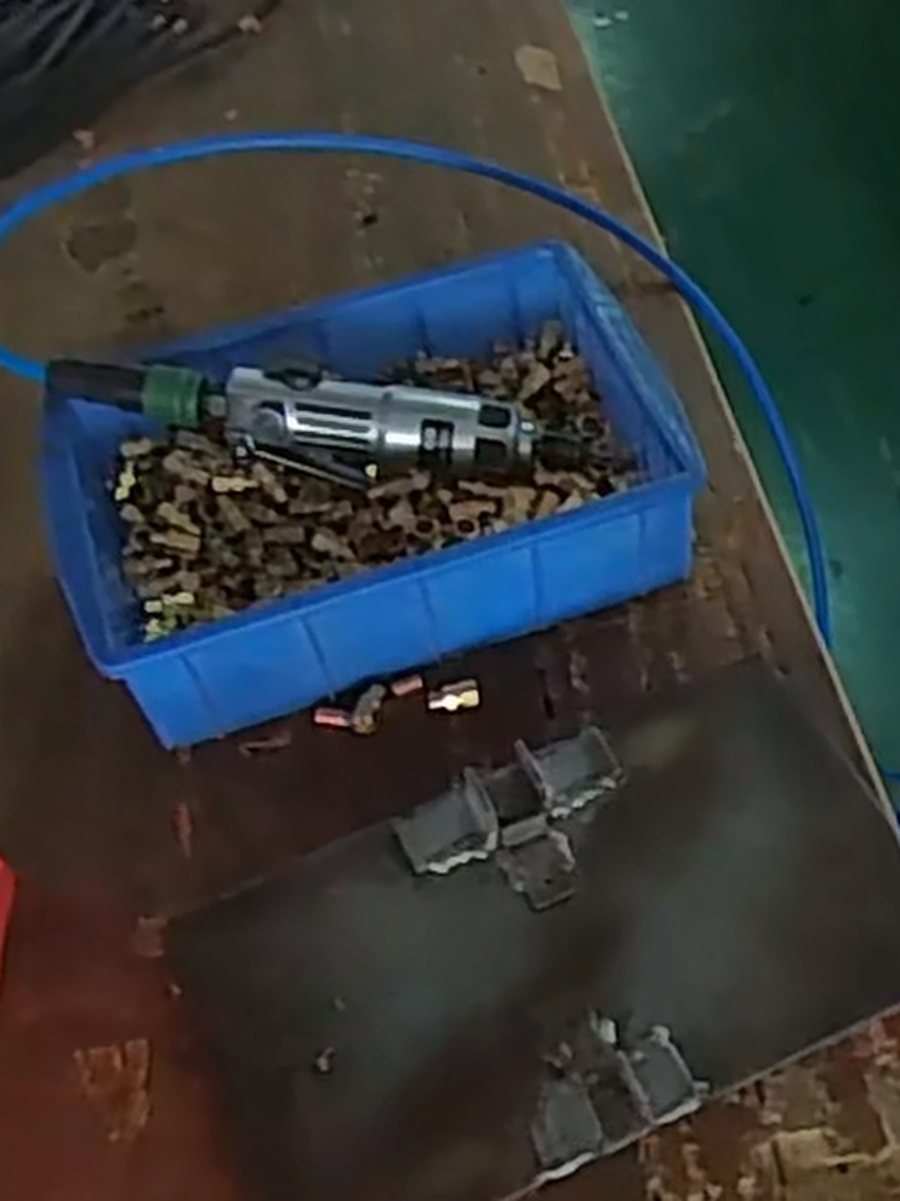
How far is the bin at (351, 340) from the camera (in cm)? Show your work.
Edges: (60, 590), (668, 383)
Real size ≈ 33.0 cm
Apparent size = √((668 − 60)² + (590 − 383)²) = 642 px
Focal length ≈ 1380 px
Distance = focal length × real size / apparent size = 1380 × 33.0 / 642 = 70.9 cm
